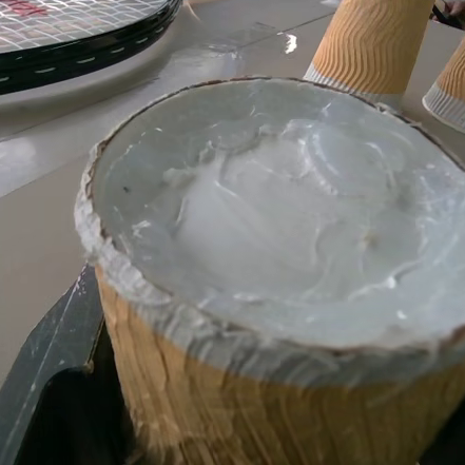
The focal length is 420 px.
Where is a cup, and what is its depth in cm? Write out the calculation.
Position in the image: (368, 49)
Endpoints: (333, 16), (420, 45)
Size in the image = sqrt((420 - 333)**2 + (45 - 16)**2) = 92 px
Actual size ~ 5.7 cm
Distance = focal length * actual size / size in the image = 420 * 5.7 / 92 = 26.0 cm
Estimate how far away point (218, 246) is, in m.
0.058
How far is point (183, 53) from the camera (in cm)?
31.4
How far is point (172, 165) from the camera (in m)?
0.064
